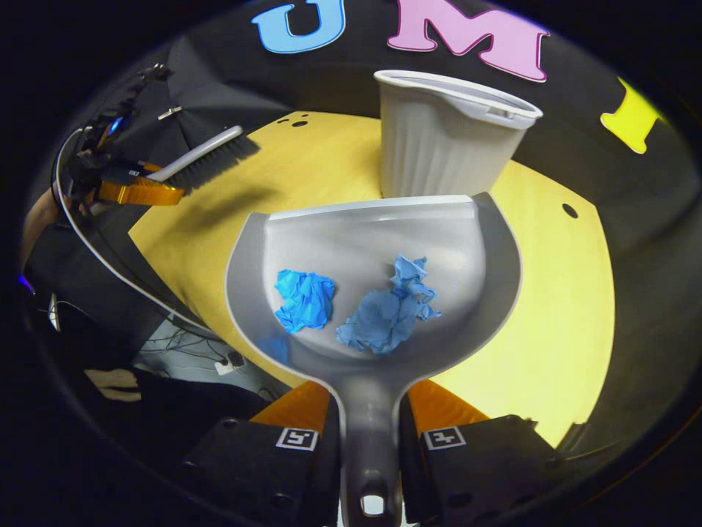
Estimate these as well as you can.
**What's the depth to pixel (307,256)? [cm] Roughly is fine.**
~19 centimetres.

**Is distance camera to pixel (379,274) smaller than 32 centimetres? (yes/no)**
Yes.

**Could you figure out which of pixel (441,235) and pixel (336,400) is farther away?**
Pixel (441,235).

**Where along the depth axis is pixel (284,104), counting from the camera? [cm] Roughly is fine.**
~61 centimetres.

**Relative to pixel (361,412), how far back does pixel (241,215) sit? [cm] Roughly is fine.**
~30 centimetres.

